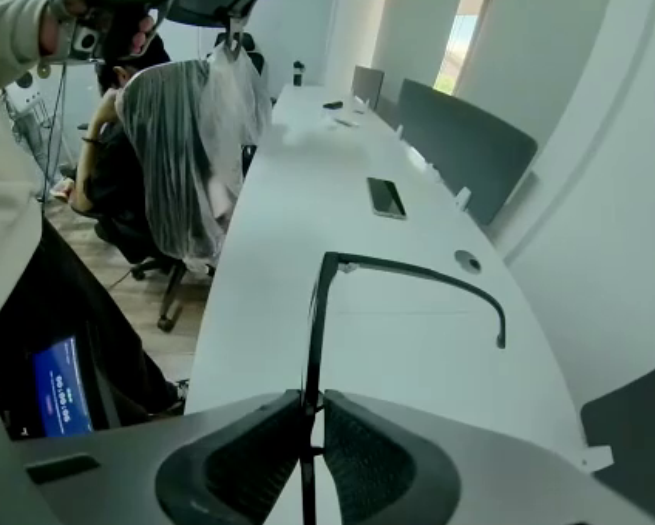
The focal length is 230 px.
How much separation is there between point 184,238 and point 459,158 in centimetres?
89.2

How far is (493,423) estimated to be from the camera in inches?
9.64

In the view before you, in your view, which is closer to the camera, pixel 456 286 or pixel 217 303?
pixel 217 303

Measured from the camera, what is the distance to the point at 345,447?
80 mm

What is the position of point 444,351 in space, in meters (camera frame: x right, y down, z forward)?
(0.175, 0.130, 0.313)

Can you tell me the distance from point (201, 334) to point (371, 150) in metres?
0.80

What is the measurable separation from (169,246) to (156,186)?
0.22 metres

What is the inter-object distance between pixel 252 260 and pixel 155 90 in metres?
0.44

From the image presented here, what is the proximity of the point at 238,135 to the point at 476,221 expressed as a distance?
2.407ft

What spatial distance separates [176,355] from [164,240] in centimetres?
59.9

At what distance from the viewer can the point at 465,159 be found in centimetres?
59.2

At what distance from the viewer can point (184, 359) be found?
90.2cm

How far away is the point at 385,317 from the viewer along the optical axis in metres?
0.34

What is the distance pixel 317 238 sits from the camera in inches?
16.83

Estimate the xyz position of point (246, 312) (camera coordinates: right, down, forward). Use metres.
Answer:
(-0.111, 0.069, 0.301)

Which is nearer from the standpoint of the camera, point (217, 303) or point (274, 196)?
point (217, 303)

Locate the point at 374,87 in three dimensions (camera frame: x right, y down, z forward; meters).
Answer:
(0.316, -1.131, 1.299)

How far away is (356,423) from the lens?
0.08 meters

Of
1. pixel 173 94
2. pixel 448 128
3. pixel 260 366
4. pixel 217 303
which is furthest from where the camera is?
pixel 448 128

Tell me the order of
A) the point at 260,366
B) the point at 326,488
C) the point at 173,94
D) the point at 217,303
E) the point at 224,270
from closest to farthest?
the point at 326,488 → the point at 260,366 → the point at 217,303 → the point at 224,270 → the point at 173,94

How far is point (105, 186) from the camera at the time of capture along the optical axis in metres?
0.48

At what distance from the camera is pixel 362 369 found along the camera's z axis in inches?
10.89

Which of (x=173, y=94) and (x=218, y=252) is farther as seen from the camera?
(x=218, y=252)
